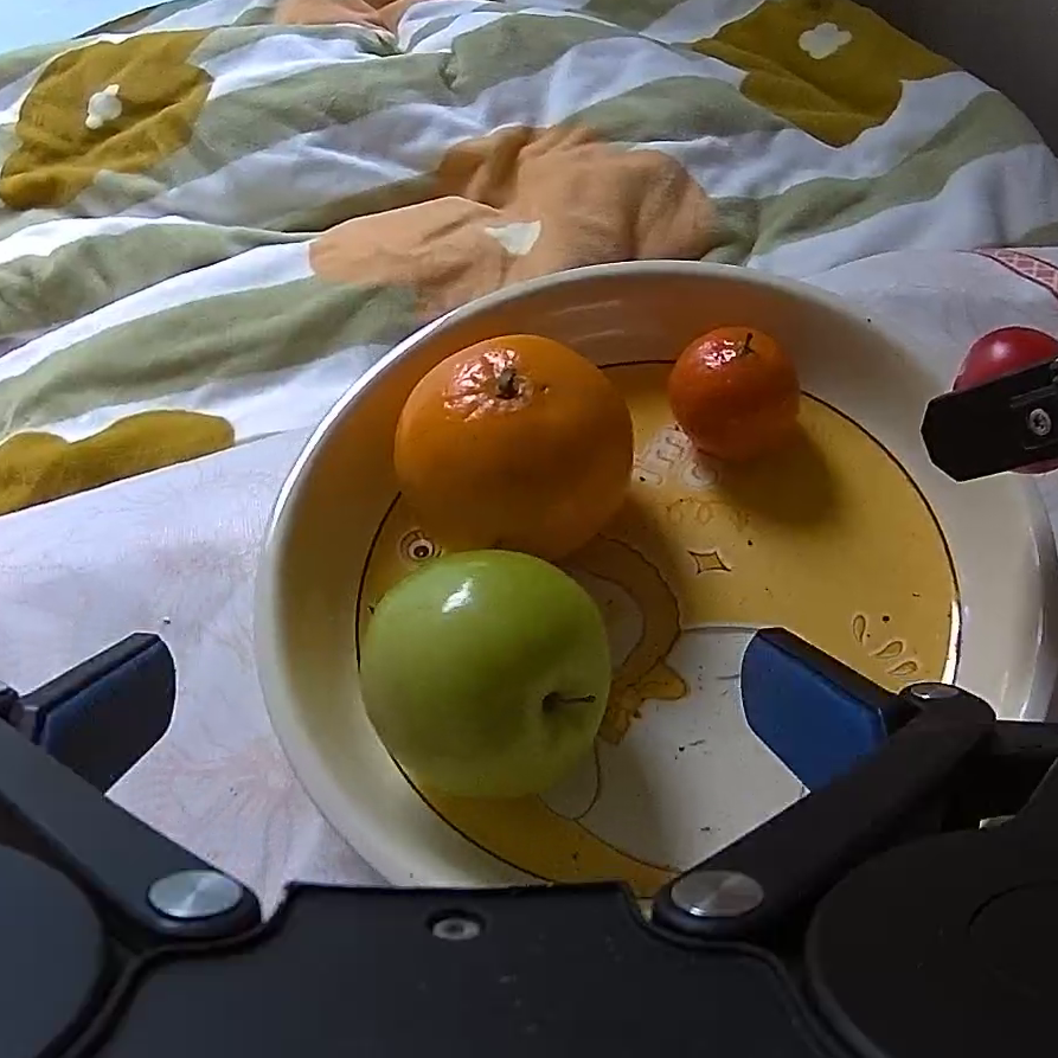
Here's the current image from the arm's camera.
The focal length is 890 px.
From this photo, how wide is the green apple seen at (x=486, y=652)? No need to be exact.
Probably around 0.05 meters.

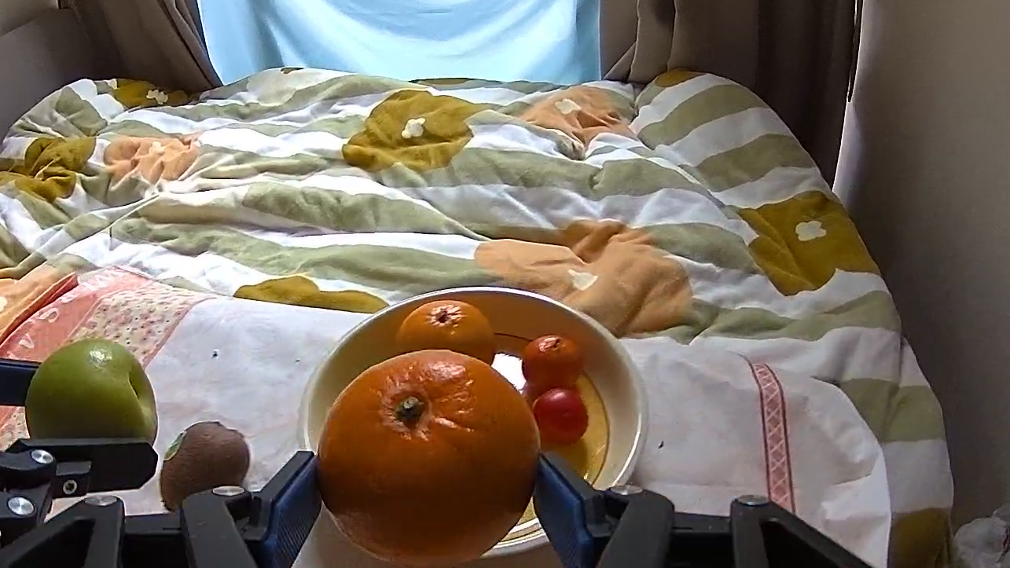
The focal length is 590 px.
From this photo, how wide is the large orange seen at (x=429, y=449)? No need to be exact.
Probably around 0.05 meters.

